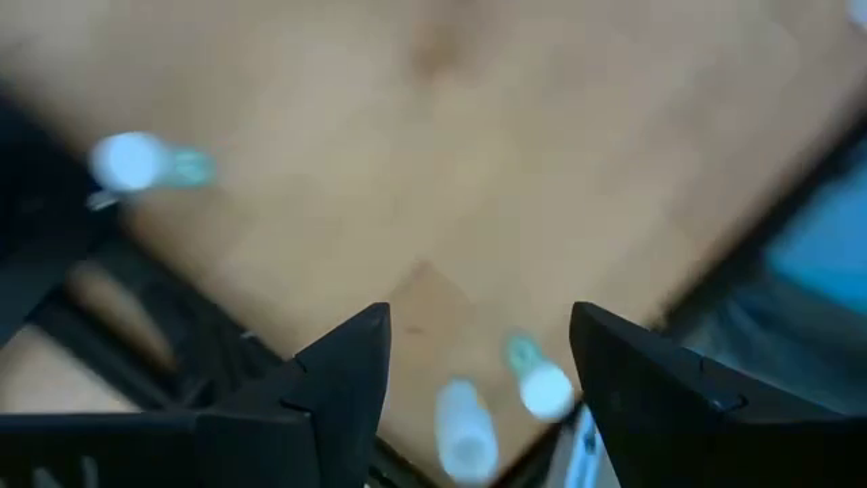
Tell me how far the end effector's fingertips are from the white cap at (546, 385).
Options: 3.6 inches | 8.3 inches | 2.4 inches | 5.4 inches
5.4 inches
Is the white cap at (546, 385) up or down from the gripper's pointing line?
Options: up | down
down
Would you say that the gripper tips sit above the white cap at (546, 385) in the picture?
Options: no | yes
yes
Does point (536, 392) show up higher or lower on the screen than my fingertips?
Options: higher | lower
lower
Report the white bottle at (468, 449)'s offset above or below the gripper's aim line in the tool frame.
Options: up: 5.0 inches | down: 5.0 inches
down: 5.0 inches
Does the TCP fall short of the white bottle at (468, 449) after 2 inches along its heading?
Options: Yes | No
Yes
